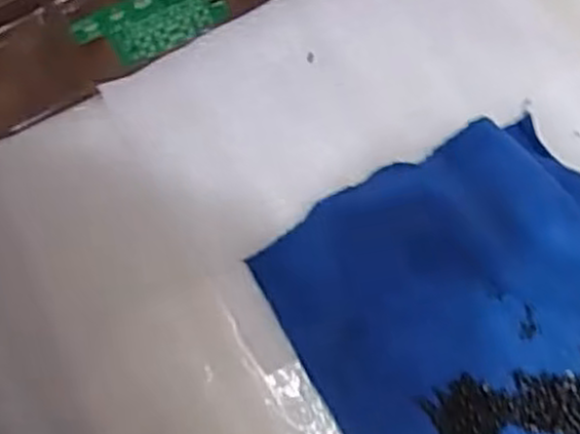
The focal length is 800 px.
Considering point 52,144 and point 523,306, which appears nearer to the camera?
point 523,306

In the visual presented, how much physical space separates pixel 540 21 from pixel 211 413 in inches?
7.97

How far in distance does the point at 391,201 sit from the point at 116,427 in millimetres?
128

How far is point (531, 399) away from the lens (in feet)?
0.917

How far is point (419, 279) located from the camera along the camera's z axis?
28.9 cm

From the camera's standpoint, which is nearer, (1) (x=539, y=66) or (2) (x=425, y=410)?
(2) (x=425, y=410)

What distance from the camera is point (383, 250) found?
0.290 metres

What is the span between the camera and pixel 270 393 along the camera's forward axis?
0.289 meters

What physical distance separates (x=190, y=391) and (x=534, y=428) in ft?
0.403

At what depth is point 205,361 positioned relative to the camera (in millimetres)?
294

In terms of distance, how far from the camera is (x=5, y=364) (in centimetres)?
29.8

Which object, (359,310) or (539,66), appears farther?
(539,66)

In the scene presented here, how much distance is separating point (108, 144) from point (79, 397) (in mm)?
95

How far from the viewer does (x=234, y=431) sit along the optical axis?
0.288 meters

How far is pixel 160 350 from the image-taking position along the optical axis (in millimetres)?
296

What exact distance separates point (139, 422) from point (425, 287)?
0.372 feet

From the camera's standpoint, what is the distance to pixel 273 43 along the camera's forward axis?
1.058 feet

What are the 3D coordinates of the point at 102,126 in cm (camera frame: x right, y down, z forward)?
(-7.3, -3.5, 31.7)

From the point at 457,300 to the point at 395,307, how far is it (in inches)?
0.90

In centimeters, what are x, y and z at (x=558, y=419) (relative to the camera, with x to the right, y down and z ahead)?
(9.5, 7.1, 27.6)

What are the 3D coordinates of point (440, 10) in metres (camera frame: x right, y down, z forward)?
(0.063, -0.086, 0.324)
